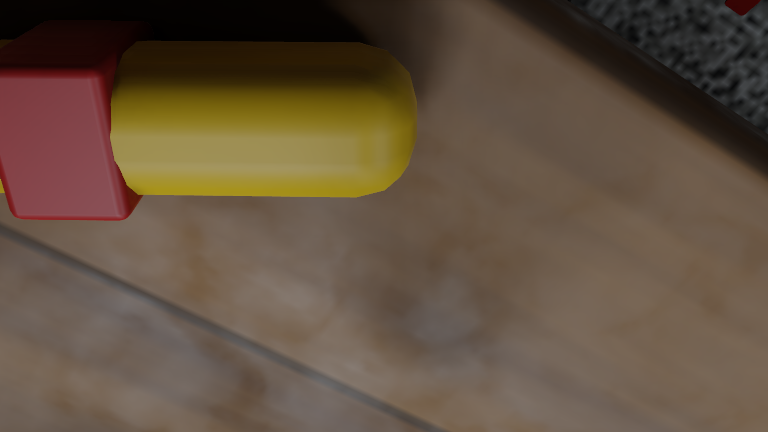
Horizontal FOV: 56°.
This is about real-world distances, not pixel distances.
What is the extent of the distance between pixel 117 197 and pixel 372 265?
85mm

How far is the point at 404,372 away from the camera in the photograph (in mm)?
252

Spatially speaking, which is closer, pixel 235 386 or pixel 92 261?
pixel 92 261

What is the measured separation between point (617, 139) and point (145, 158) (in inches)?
5.05

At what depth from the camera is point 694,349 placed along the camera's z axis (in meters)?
0.243

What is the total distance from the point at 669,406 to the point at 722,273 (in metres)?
0.057

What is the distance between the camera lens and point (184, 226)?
0.225 metres

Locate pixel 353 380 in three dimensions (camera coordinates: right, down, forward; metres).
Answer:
(-0.011, 0.058, 0.254)

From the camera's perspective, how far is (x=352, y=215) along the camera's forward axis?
0.221 m

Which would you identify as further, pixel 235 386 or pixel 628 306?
pixel 235 386

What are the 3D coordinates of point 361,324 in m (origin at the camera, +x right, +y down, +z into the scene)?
(-0.008, 0.036, 0.242)

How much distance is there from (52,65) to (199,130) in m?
0.034

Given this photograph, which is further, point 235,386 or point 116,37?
point 235,386

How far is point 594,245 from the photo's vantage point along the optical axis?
0.736 ft

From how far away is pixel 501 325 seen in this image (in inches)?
9.47

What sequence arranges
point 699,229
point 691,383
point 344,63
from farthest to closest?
point 691,383 → point 699,229 → point 344,63

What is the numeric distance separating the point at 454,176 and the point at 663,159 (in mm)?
60

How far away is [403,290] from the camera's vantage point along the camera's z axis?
0.769 ft

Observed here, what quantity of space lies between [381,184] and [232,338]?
100mm

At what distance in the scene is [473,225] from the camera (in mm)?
222

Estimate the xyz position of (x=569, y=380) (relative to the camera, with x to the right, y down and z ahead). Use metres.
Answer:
(0.065, 0.057, 0.252)

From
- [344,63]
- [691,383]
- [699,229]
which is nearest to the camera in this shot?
[344,63]

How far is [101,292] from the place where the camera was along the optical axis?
0.781 feet
